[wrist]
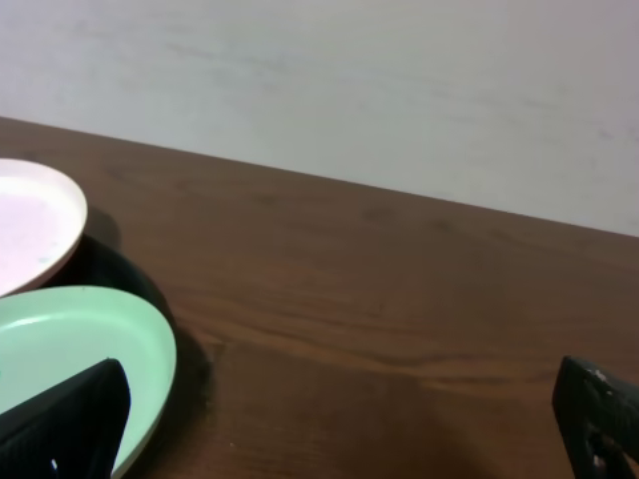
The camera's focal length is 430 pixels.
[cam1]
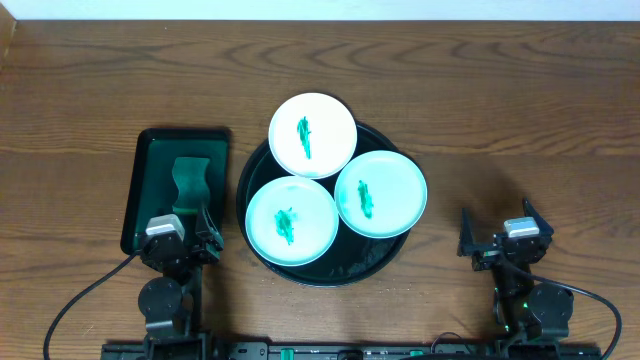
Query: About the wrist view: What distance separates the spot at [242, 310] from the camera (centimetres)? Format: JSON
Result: {"result_cm": 36.0}
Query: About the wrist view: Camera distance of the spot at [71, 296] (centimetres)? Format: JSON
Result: {"result_cm": 30.6}
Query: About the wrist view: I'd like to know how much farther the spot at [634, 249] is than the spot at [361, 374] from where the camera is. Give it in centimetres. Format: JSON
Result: {"result_cm": 24.1}
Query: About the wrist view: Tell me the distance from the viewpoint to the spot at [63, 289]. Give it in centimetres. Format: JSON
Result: {"result_cm": 30.7}
